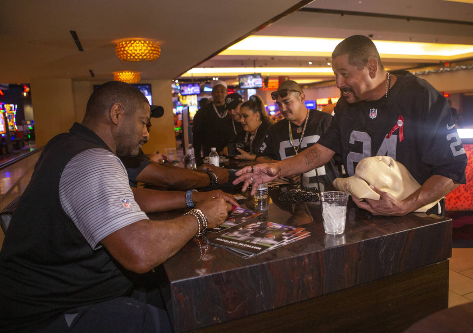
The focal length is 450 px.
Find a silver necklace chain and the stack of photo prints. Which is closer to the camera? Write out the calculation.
Silver necklace chain: at (301, 135), depth: about 269.1 cm
Stack of photo prints: at (252, 234), depth: about 131.6 cm
Compare the depths: 131.6 < 269.1
Answer: stack of photo prints
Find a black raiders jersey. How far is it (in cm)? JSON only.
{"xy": [399, 130], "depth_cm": 162.3}
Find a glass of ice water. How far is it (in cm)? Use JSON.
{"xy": [334, 211], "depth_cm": 127.7}
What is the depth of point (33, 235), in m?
1.227
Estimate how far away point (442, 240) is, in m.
1.342
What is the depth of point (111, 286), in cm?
130.4
